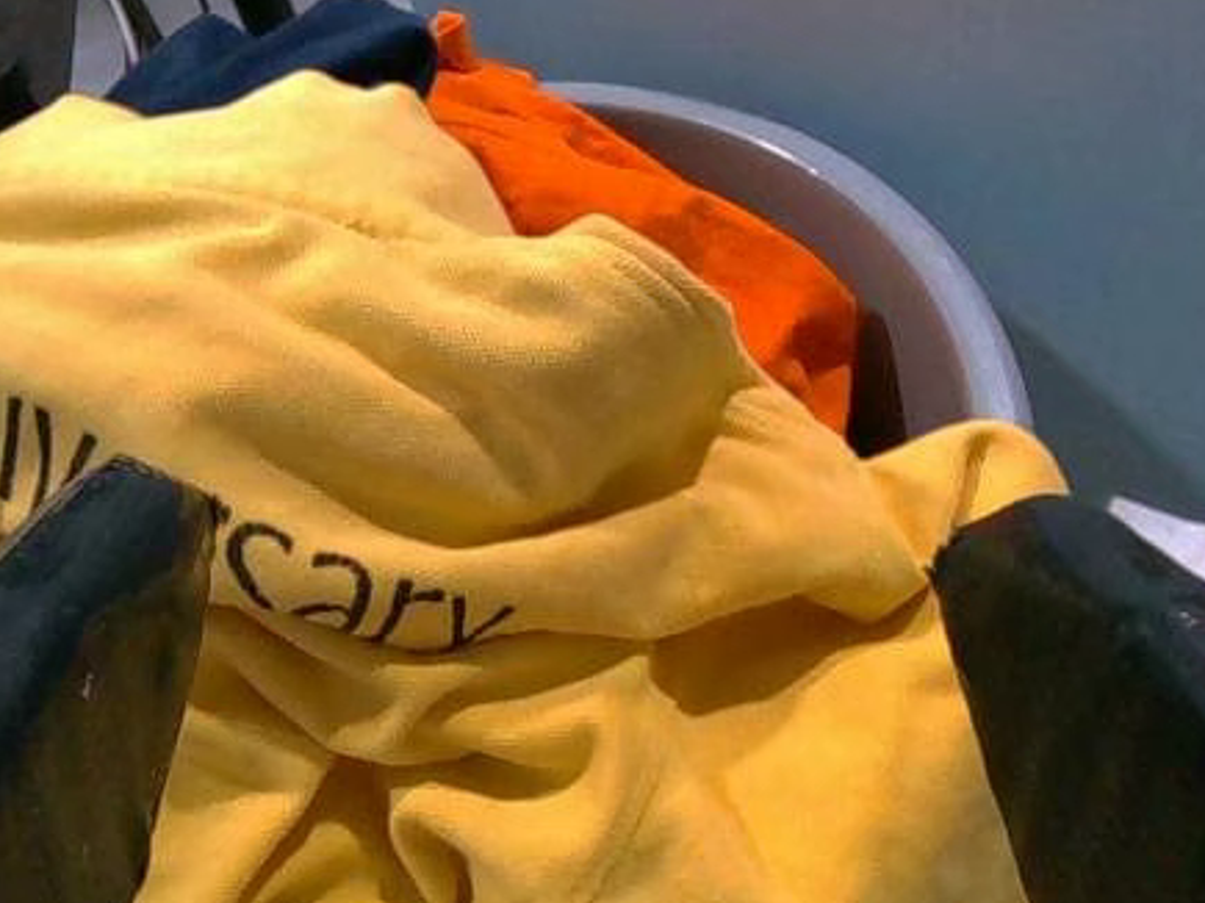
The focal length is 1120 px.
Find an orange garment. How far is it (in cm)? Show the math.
Pixel: (558, 167)
Edge pixels: (436, 87), (851, 367)
Span in the image = sqrt((851 - 436)**2 + (367 - 87)**2) = 501 px
Physical span ~ 15.3 cm
Depth = focal length * physical span / span in the image = 1120 * 15.3 / 501 = 34.2 cm
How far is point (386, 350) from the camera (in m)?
0.216
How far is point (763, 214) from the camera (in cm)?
36.4
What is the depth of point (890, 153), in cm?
35.7
